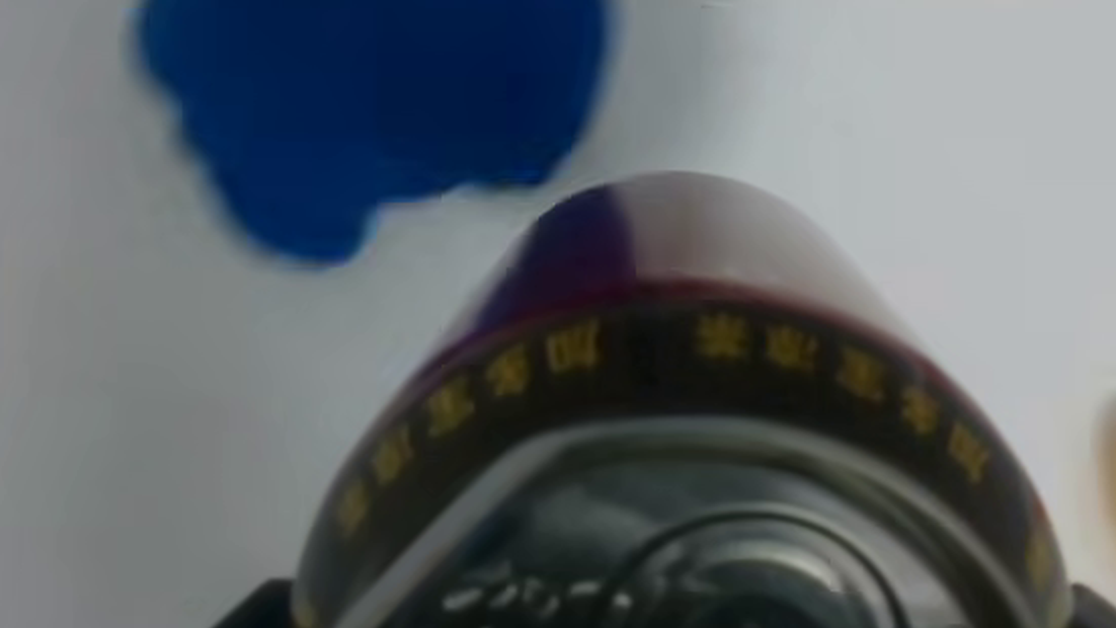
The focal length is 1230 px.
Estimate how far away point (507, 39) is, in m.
0.253
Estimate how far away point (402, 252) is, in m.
0.269
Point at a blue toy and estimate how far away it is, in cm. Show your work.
Location: (371, 41)
Opposite edges: (146, 70), (600, 70)
Apparent span = 600 − 146 = 454 px
Physical span ≈ 9.3 cm
Distance from the camera = focal length × physical span / apparent span = 1230 × 9.3 / 454 = 25.2 cm
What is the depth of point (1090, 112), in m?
0.277
